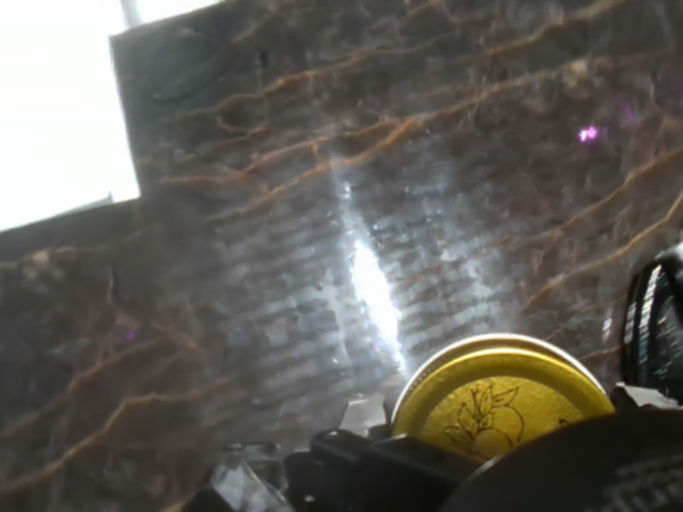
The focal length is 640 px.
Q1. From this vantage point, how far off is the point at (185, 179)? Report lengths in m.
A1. 0.297 meters

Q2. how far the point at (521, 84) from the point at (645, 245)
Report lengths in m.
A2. 0.092 meters

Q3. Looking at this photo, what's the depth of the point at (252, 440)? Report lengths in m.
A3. 0.271 meters

